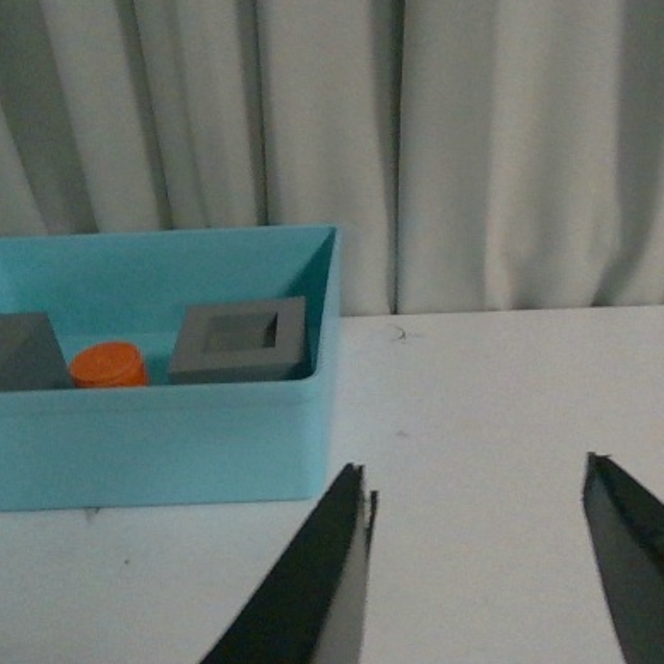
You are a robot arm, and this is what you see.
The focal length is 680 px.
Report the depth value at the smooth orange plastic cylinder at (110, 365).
45.7 cm.

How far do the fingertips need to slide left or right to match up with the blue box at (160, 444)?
15.2 cm left.

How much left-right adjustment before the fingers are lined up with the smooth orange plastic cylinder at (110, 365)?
19.8 cm left.

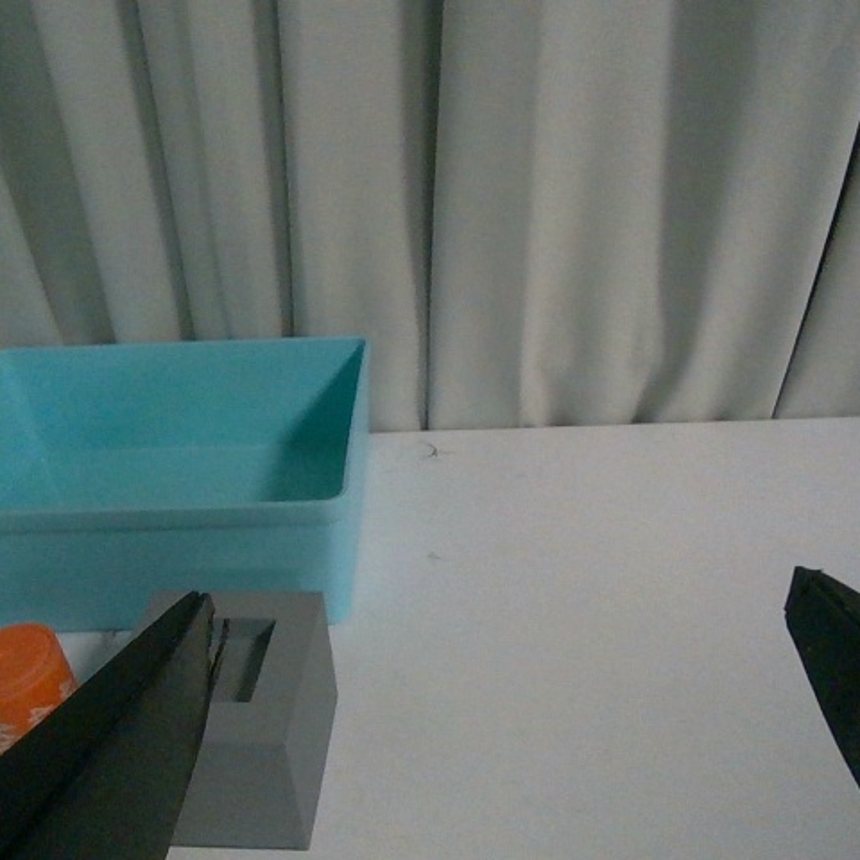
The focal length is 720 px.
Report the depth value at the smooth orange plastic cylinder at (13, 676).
32.1 cm.

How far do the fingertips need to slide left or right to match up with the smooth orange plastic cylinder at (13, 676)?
19.1 cm left.

